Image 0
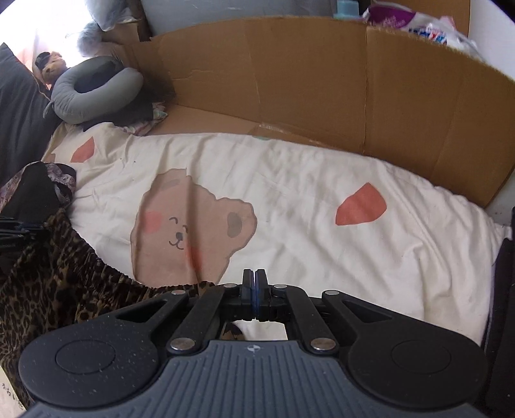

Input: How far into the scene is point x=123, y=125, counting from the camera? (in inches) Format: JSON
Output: {"answer_in": 19.9}
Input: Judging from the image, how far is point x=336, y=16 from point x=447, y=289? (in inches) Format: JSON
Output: {"answer_in": 13.7}
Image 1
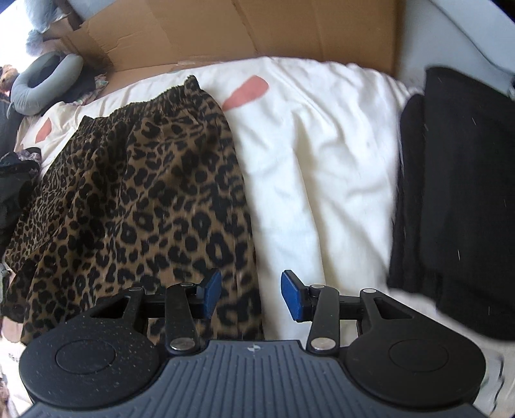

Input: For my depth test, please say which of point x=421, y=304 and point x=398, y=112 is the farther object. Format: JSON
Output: {"answer": "point x=398, y=112"}
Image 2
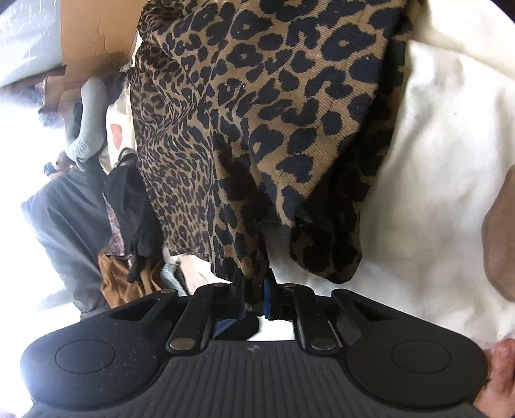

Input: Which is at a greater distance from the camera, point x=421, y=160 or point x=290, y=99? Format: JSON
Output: {"answer": "point x=290, y=99"}
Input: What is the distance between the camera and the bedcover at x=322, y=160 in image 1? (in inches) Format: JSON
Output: {"answer_in": 9.8}
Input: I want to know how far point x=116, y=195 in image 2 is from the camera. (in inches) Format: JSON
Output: {"answer_in": 17.9}
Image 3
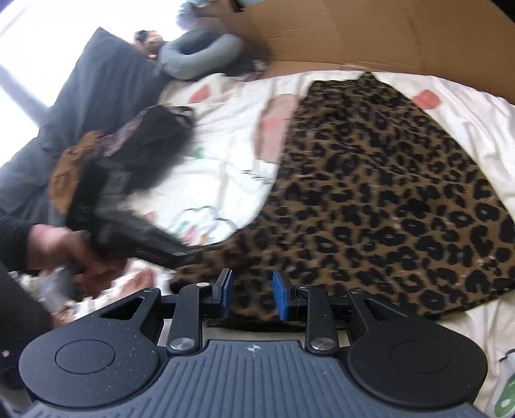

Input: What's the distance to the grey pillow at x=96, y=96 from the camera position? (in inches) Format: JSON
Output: {"answer_in": 23.3}
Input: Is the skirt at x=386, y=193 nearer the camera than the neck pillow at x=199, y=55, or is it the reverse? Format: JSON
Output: {"answer": "skirt"}
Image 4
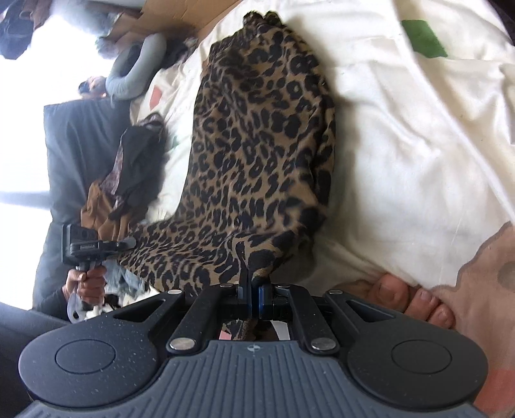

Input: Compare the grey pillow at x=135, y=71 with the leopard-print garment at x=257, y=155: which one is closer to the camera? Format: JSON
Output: {"answer": "leopard-print garment"}
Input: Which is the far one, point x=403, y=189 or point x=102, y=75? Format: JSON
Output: {"answer": "point x=102, y=75"}
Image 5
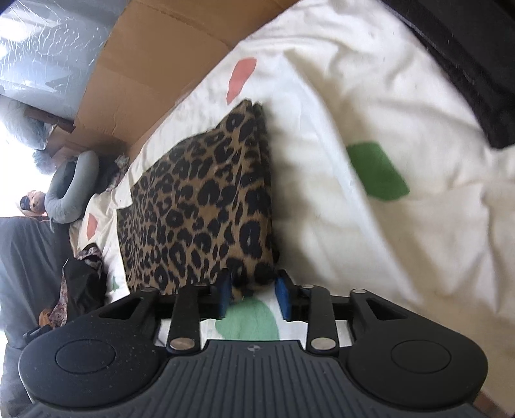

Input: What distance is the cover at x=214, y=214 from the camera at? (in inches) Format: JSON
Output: {"answer_in": 7.9}
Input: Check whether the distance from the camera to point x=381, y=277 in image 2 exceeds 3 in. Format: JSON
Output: {"answer": true}
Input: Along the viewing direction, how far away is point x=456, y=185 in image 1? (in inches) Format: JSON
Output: {"answer_in": 6.5}
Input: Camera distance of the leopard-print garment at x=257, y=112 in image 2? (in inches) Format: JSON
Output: {"answer_in": 4.3}
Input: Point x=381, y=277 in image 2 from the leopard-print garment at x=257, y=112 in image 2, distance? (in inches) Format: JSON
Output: {"answer_in": 4.0}
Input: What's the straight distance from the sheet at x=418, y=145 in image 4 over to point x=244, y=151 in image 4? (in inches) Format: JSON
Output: {"answer_in": 6.9}
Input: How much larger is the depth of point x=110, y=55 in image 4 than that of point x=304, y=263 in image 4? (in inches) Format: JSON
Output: {"answer_in": 18.6}
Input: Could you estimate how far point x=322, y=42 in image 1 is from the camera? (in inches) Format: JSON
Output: {"answer_in": 10.3}
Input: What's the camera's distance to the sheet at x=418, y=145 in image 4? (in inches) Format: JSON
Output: {"answer_in": 4.9}
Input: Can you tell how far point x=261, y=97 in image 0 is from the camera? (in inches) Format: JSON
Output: {"answer_in": 16.2}
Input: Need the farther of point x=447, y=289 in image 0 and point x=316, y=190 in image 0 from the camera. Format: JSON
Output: {"answer": "point x=316, y=190 in image 0"}
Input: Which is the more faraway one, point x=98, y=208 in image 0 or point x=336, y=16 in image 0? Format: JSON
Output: {"answer": "point x=98, y=208 in image 0"}
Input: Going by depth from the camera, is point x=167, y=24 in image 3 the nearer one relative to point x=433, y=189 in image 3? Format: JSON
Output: {"answer": false}
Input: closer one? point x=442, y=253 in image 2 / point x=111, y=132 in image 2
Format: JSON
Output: {"answer": "point x=442, y=253 in image 2"}
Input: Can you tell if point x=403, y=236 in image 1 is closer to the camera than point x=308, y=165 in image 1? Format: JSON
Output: {"answer": true}
